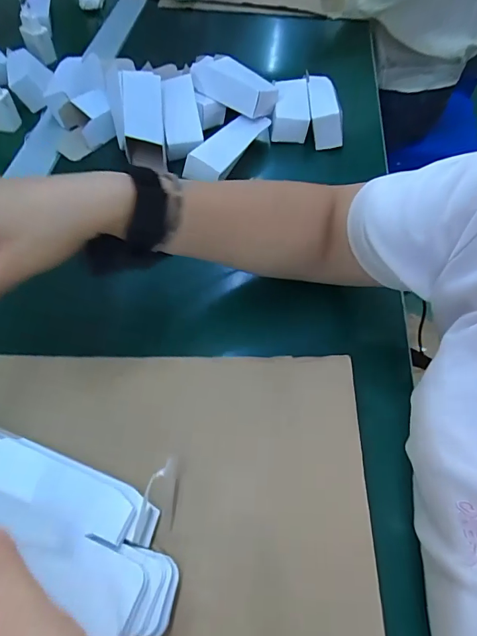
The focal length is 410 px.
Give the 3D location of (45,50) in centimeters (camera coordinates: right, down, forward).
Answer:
(-29.7, -41.2, 63.5)

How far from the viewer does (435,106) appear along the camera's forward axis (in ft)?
2.931

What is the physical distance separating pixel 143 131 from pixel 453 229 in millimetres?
437

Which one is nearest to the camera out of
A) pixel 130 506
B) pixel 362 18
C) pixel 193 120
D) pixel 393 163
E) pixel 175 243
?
pixel 130 506

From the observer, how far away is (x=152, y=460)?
0.321m

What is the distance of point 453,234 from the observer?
9.48 inches

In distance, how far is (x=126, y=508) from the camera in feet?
0.887

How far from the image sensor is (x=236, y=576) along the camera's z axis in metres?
0.292

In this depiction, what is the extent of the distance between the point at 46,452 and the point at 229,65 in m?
0.483

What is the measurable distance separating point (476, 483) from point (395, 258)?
0.146 metres

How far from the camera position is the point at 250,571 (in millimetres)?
294

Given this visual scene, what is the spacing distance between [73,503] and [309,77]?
0.553m

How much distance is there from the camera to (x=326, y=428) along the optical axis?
330 mm

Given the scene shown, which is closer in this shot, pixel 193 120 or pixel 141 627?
pixel 141 627

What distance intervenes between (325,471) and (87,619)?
185mm

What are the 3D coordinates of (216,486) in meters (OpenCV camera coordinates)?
(-0.017, 0.131, 0.320)

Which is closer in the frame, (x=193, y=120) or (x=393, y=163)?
(x=193, y=120)

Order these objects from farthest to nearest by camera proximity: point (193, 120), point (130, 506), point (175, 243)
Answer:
point (193, 120)
point (175, 243)
point (130, 506)

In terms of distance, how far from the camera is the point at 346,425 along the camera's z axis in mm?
329

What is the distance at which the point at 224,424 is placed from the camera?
0.332 meters

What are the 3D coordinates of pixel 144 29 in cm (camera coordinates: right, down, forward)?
(-18.2, -56.0, 80.2)

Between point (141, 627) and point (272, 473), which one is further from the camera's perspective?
point (272, 473)

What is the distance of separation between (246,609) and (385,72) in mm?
919
